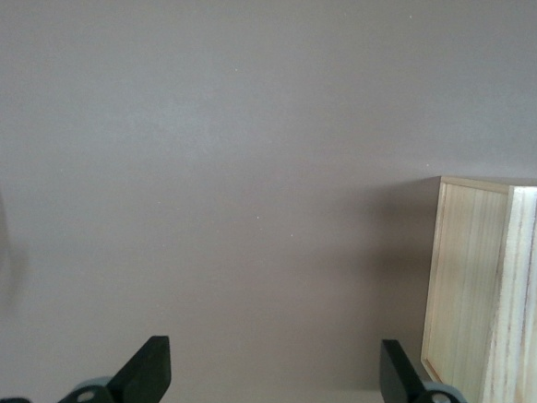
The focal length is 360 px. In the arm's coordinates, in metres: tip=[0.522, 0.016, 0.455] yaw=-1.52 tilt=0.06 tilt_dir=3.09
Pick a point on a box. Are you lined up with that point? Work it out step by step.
Box: at (516, 304)
Where the gripper would land: (293, 222)
Error right in the image ≈ 0.268 m
Error up in the image ≈ -0.077 m
Image right, in the arm's axes = (cos(yaw), sin(yaw)) = (cos(-1.52), sin(-1.52)) = (0.051, -0.999)
Image up, in the arm's axes = (-sin(yaw), cos(yaw)) = (0.999, 0.051)
Move = error right × image right + error up × image up = 0.268 × (0.051, -0.999) + (-0.077) × (0.999, 0.051) = (-0.063, -0.272) m
Target = tip + move = (0.522, 0.016) + (-0.063, -0.272) = (0.459, -0.256) m
Length of the move = √((-0.063)² + (-0.272)²) = 0.279 m
Lined up (within 0.02 m)? 0.279 ≥ 0.02, so no
